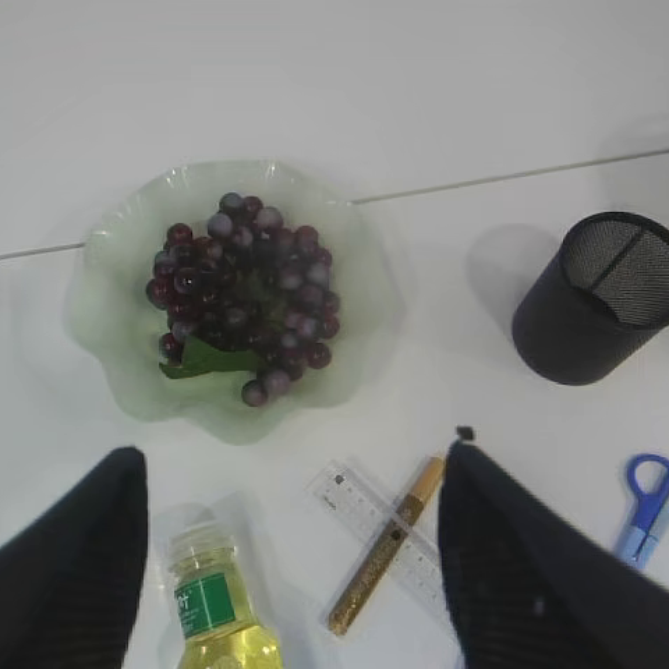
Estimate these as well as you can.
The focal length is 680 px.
**Shifting the gripper to the camera's left: is that moving closer to the grape seen at (219, 226)?**
yes

**Ranked by vertical place in the image, with rank 1 nearest the top edge, which of the grape seen at (219, 226) or the bottle seen at (226, 637) has the lower-numbered rank?**
the grape

